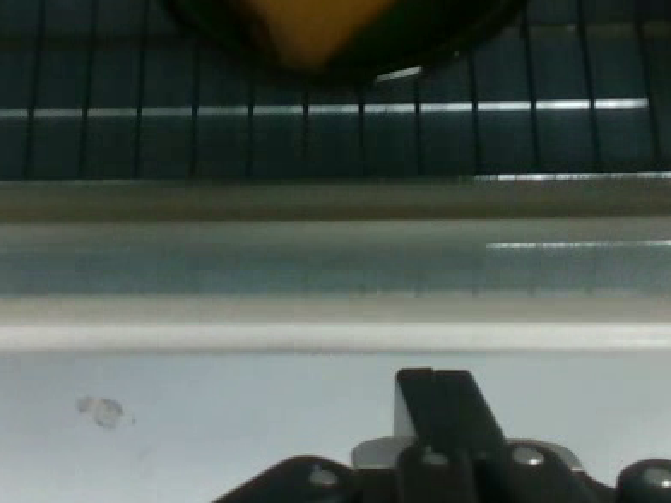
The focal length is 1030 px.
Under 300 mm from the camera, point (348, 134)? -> no
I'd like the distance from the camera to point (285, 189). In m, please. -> ~0.44 m
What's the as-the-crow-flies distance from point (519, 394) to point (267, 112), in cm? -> ~17 cm
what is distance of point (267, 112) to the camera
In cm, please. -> ~47 cm
